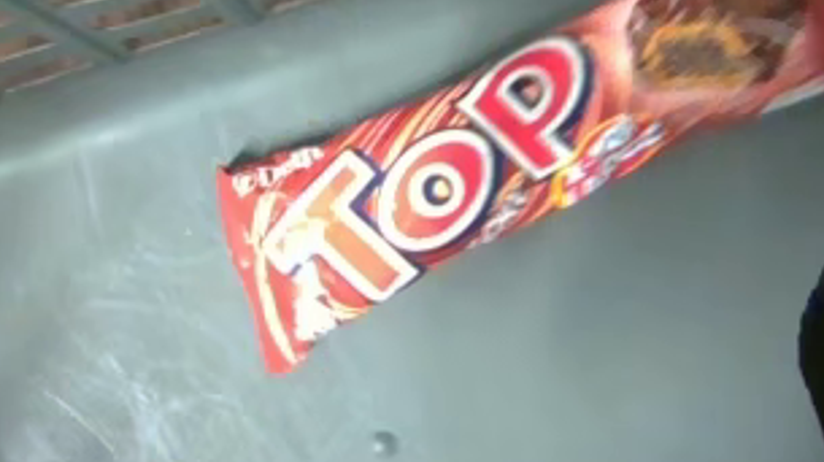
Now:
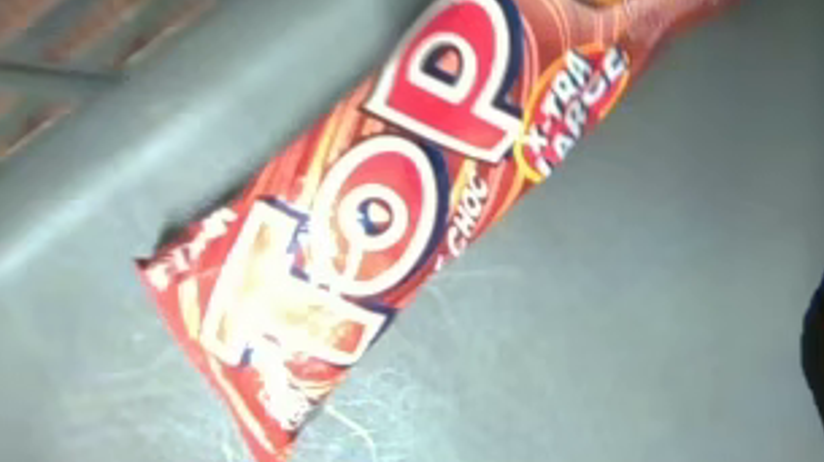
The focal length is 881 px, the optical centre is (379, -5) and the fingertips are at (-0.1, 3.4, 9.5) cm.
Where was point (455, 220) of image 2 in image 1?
[495, 214]
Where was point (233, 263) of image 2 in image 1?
[311, 192]
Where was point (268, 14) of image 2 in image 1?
[384, 11]
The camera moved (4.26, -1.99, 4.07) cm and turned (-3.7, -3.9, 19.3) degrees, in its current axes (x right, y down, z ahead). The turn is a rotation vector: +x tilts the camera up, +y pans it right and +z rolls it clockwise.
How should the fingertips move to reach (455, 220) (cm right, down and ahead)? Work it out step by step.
Same point in image 1: (495, 214)
Lens distortion: small
Corrected for the turn = (495, 214) rotated by (3.7, 3.9, -19.3) degrees = (611, 98)
Shift in x = 611 - 455 = 156 px
Pixels from centre = 611 - 379 = 232 px
Depth = (focal length · move right - pixels from centre · move ahead) / shift = (881 · 4.26 - 232 · 4.07) / 156 = (3753.06 - 944.24) / 156 = 2808.82 / 156 = 18.0 cm
Right of the camera = (x - centre x) · depth / focal length = (455 - 379) · 18.0 / 881 = 1.6 cm
Down from the camera = (y - centre y) · depth / focal length = (220 - (-5)) · 18.0 / 881 = 4.6 cm
From the fingertips = (right, down, depth) - fingertips = (1.6, 4.6, 18.0) - (-0.1, 3.4, 9.5) = (1.7, 1.2, 8.5) cm
Between the fingers? no
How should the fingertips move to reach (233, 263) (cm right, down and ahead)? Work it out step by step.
Same point in image 1: (311, 192)
Lens distortion: small
Corrected for the turn = (311, 192) rotated by (3.7, 3.9, -19.3) degrees = (429, 135)
Shift in x = 429 - 233 = 196 px
Pixels from centre = 429 - 379 = 50 px
Depth = (focal length · move right - pixels from centre · move ahead) / shift = (881 · 4.26 - 50 · 4.07) / 196 = (3753.06 - 203.5) / 196 = 3549.56 / 196 = 18.1 cm
Right of the camera = (x - centre x) · depth / focal length = (233 - 379) · 18.1 / 881 = -3.0 cm
Down from the camera = (y - centre y) · depth / focal length = (263 - (-5)) · 18.1 / 881 = 5.5 cm
From the fingertips = (right, down, depth) - fingertips = (-3.0, 5.5, 18.1) - (-0.1, 3.4, 9.5) = (-2.9, 2.1, 8.6) cm
Between the fingers? no
